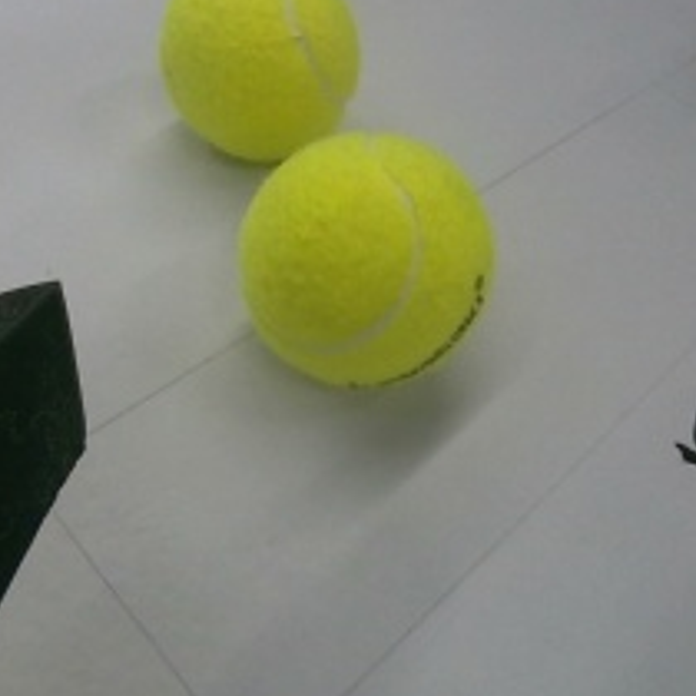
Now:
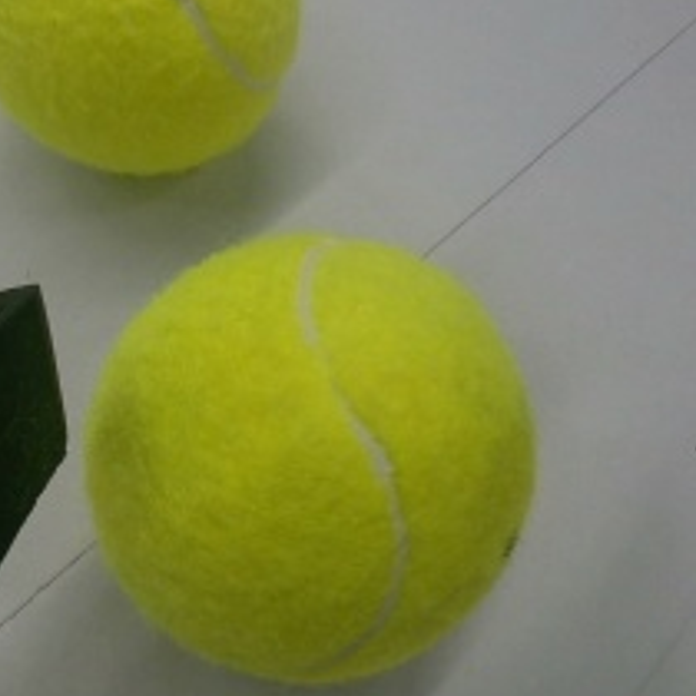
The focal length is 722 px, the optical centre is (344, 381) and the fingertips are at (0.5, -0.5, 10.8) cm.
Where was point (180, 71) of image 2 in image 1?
[293, 80]
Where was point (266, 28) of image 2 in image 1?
[343, 62]
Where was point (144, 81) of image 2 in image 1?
[274, 83]
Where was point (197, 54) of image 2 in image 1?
[303, 71]
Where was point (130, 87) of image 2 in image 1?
[266, 87]
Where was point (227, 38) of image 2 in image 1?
[321, 65]
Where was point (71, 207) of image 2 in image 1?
[211, 183]
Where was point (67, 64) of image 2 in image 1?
[234, 71]
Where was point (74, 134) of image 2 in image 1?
[227, 116]
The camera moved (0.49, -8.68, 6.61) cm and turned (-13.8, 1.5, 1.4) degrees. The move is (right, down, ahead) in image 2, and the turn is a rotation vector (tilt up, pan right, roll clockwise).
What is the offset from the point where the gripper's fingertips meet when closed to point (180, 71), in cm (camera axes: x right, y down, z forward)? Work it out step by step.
Match in image 1: (293, 80)
Lens distortion: small
Without the rotation = (293, 80) rotated by (13.8, -1.5, -1.4) degrees = (254, -151)
Disparity in y = -151 - 71 = -222 px
Pixels from centre = -151 - 381 = -532 px
Depth = (focal length * move down - pixels from centre * move ahead) / disparity = (722 * (-8.68) - (-532) * 6.61) / (-222) = (-6266.96 - (-3516.52)) / (-222) = -2750.44 / (-222) = 12.4 cm
Right of the camera = (x - centre x) * depth / focal length = (180 - 344) * 12.4 / 722 = -2.8 cm
Down from the camera = (y - centre y) * depth / focal length = (71 - 381) * 12.4 / 722 = -5.3 cm
From the fingertips = (right, down, depth) - fingertips = (-2.8, -5.3, 12.4) - (0.5, -0.5, 10.8) = (-3.3, -4.8, 1.6) cm
Between the fingers? no
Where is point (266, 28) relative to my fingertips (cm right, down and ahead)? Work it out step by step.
Match in image 1: (343, 62)
Lens distortion: small
Without the rotation = (343, 62) rotated by (13.8, -1.5, -1.4) degrees = (311, -176)
Disparity in y = -176 - 28 = -204 px
Pixels from centre = -176 - 381 = -557 px
Depth = (focal length * move down - pixels from centre * move ahead) / disparity = (722 * (-8.68) - (-557) * 6.61) / (-204) = (-6266.96 - (-3681.77)) / (-204) = -2585.19 / (-204) = 12.7 cm
Right of the camera = (x - centre x) * depth / focal length = (266 - 344) * 12.7 / 722 = -1.4 cm
Down from the camera = (y - centre y) * depth / focal length = (28 - 381) * 12.7 / 722 = -6.2 cm
From the fingertips = (right, down, depth) - fingertips = (-1.4, -6.2, 12.7) - (0.5, -0.5, 10.8) = (-1.9, -5.7, 1.9) cm
Between the fingers? no
